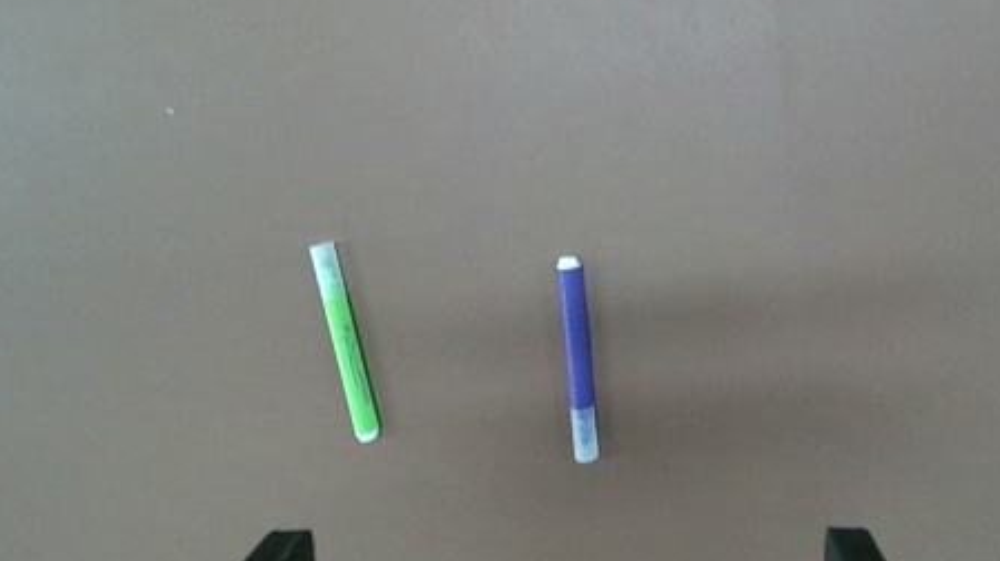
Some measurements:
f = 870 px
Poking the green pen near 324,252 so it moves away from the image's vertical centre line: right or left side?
Right
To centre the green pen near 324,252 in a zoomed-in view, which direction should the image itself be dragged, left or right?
Right
